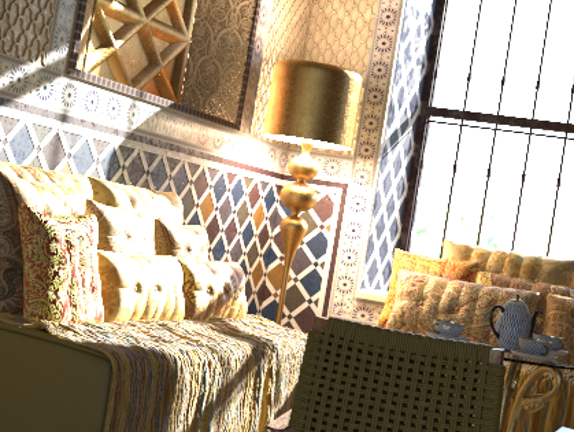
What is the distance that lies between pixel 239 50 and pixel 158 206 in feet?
6.50

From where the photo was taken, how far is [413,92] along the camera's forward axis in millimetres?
11124

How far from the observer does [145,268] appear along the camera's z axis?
734 cm

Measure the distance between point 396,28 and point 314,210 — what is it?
1.75 meters

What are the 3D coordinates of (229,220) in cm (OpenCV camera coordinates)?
(-46, 3, 997)

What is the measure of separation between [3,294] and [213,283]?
1.83m

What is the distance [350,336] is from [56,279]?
311cm

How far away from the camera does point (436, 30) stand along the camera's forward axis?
448 inches

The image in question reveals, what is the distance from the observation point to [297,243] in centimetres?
988

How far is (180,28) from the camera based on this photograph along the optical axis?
30.6 feet

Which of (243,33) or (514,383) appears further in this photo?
(243,33)

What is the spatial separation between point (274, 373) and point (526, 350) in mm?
1977

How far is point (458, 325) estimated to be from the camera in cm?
681

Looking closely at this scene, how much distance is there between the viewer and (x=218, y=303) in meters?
8.16

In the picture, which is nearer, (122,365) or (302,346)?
(122,365)

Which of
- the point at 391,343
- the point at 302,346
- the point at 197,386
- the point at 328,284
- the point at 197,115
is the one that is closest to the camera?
the point at 391,343

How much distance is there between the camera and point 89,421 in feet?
20.0

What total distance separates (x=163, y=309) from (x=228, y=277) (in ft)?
3.00

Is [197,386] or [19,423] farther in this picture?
[197,386]

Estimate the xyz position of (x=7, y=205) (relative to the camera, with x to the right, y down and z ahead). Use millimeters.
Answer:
(-1471, -59, 6619)

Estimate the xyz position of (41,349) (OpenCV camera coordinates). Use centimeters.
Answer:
(-122, 66, 623)

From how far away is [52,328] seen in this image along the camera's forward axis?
632 cm

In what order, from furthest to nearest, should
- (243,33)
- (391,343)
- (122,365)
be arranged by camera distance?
(243,33)
(122,365)
(391,343)
